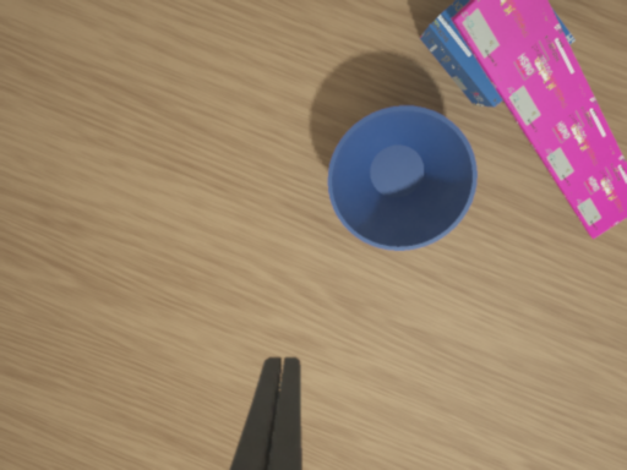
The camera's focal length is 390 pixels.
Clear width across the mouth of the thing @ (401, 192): 0.097 m
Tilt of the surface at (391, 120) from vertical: 28 degrees
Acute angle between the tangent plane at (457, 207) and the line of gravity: 25 degrees
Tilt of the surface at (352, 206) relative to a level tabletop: 59 degrees
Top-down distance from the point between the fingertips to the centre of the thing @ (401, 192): 0.044 m
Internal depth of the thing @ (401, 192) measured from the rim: 0.044 m
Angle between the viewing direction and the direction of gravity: 21 degrees
